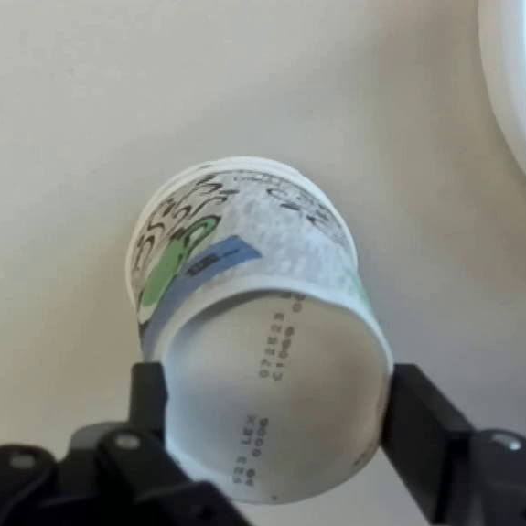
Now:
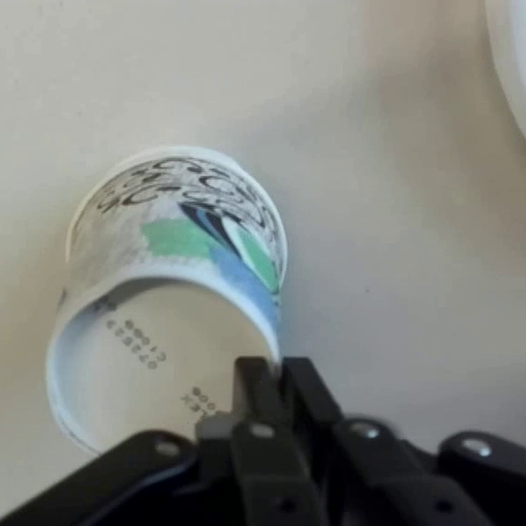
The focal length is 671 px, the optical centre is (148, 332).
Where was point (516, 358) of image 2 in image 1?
[525, 377]
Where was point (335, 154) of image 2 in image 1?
[340, 195]
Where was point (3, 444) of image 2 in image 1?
hidden
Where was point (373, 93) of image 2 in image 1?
[375, 136]
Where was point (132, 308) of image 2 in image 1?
moved
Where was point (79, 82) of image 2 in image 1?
[91, 140]
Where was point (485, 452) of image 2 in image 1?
on the gripper
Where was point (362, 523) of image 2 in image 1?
on the gripper
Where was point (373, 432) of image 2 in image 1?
on the gripper
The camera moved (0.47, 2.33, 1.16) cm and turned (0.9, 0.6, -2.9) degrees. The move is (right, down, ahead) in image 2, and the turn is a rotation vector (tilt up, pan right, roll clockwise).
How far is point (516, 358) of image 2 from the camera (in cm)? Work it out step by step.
Same point in image 1: (525, 377)
Lens distortion: small
With the camera's turn undone = (525, 377) rotated by (-0.9, -0.6, 2.9) degrees = (513, 406)
Parallax in y = 406 - 358 = 48 px
Pixels from centre = 406 - 332 = 74 px
Depth = (focal length * move down - pixels from centre * move ahead) / parallax = (671 * 2.33 - 74 * 1.16) / 48 = (1563.43 - 85.84) / 48 = 1477.59 / 48 = 30.8 cm
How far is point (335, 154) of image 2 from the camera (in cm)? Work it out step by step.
Same point in image 1: (340, 195)
Lens distortion: small
With the camera's turn undone = (340, 195) rotated by (-0.9, -0.6, 2.9) degrees = (338, 216)
Parallax in y = 216 - 154 = 62 px
Pixels from centre = 216 - 332 = -116 px
Depth = (focal length * move down - pixels from centre * move ahead) / parallax = (671 * 2.33 - (-116) * 1.16) / 62 = (1563.43 - (-134.56)) / 62 = 1697.99 / 62 = 27.4 cm
